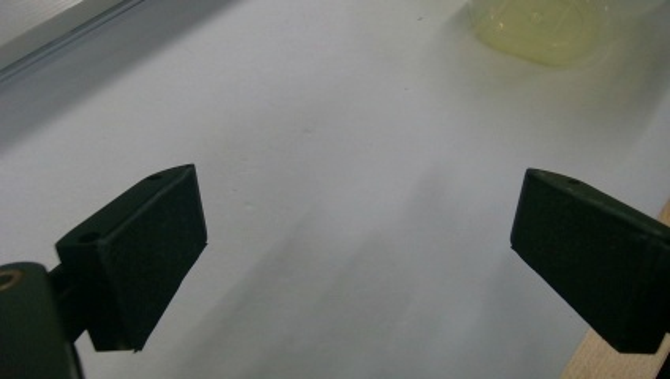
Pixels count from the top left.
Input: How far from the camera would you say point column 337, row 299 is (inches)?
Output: 4.9 inches
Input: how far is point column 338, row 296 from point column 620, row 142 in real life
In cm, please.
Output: 14.4 centimeters
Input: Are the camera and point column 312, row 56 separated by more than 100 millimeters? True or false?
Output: true
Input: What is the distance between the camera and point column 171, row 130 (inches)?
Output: 6.2 inches
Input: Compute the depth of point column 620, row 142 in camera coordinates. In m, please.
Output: 0.154 meters
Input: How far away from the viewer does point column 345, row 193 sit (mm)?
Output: 143 millimeters
